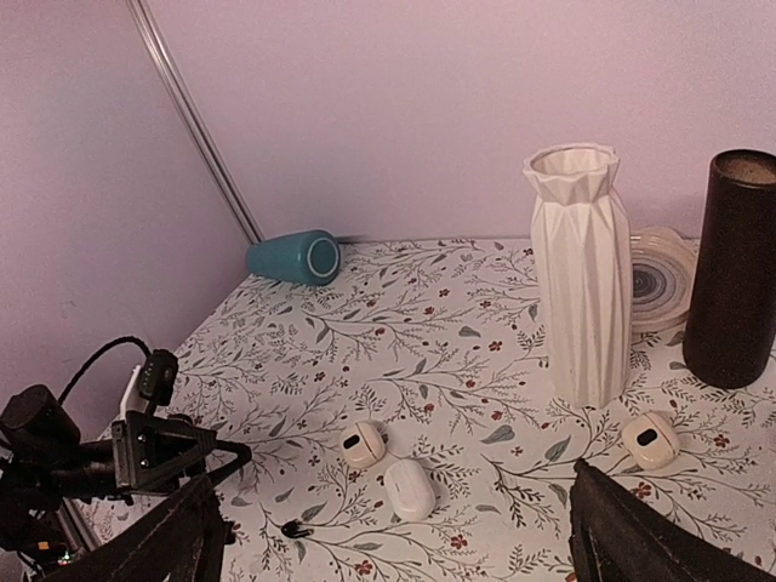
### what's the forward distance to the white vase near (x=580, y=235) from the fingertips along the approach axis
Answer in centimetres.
18 centimetres along the approach axis.

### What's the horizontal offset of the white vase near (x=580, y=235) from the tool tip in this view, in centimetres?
13 centimetres to the right or so.

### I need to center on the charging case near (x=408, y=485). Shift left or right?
That's right.

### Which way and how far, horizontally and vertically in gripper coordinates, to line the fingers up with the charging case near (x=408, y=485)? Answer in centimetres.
Go 2 centimetres to the right and 22 centimetres down.

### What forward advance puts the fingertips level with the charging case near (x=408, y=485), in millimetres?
Around 173 millimetres to go.

